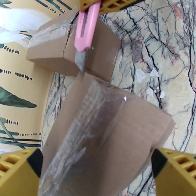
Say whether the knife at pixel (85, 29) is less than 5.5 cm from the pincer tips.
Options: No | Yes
No
